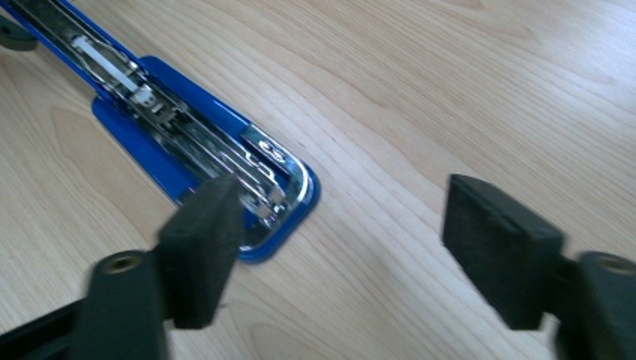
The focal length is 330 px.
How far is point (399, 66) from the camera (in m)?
0.190
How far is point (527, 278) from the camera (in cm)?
6.7
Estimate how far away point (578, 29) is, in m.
0.192
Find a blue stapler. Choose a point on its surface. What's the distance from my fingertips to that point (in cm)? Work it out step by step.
Where the fingertips would meet: pixel (343, 198), depth ≈ 11.2 cm
Blue stapler: pixel (191, 140), depth ≈ 16.5 cm
Ahead = object depth - fingertip depth = 16.5 - 11.2 = 5.3 cm
Right of the fingertips ≈ -7.3 cm
Down from the fingertips ≈ -2.6 cm
Distance = √(ahead² + right² + down²) = √(5.3² + (-7.3)² + (-2.6)²) = 9.4 cm
